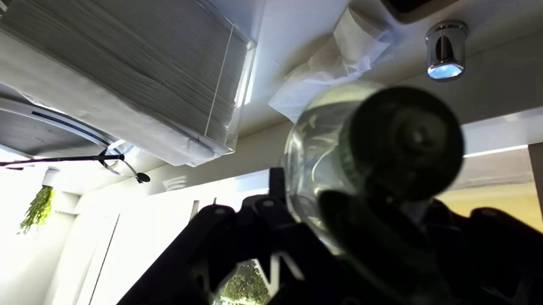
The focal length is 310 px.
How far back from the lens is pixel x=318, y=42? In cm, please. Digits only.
44.2
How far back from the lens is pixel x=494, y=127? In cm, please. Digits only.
39.2
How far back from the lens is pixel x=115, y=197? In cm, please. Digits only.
141.5
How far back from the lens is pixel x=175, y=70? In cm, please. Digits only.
36.2
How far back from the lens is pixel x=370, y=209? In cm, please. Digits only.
11.9
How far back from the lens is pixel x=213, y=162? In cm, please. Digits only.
84.5
